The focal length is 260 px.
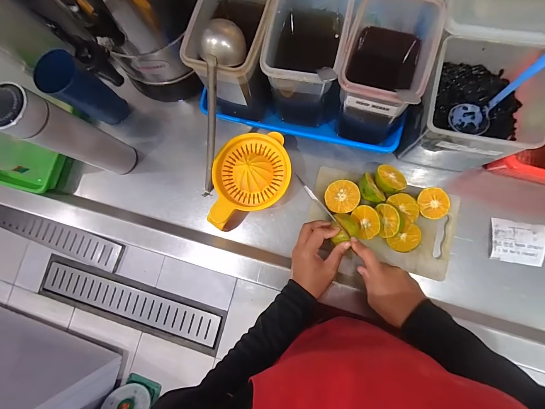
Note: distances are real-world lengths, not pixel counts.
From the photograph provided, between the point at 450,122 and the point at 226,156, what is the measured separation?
35.8cm

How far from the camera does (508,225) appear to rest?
1.417 feet

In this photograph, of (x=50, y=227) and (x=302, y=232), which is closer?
(x=302, y=232)

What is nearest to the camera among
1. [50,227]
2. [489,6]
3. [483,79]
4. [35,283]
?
[489,6]

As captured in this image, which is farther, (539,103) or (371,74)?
(371,74)

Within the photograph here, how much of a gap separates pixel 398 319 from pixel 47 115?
53.7 cm

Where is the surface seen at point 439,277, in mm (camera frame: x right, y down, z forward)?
(270, 118, 426)

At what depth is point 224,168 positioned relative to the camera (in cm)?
47.1

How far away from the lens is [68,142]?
396 millimetres

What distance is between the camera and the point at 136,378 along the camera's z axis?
1.27 meters

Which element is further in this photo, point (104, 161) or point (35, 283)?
point (35, 283)

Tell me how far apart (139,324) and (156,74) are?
4.009 ft

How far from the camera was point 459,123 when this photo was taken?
0.40 m

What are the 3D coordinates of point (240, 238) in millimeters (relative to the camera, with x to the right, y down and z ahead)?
(-60, 64, 495)

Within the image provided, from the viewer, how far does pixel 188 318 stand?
1272 millimetres

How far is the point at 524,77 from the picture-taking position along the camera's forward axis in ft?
1.13

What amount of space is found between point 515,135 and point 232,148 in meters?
0.42

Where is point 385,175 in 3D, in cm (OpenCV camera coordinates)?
(18.5, -4.7, 43.2)

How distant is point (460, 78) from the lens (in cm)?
38.9

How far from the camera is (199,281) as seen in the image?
1288 mm

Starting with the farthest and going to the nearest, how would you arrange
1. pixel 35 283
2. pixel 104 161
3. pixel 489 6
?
pixel 35 283 → pixel 104 161 → pixel 489 6

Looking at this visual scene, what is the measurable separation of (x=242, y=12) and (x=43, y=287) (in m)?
1.49

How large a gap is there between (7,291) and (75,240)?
45.3cm
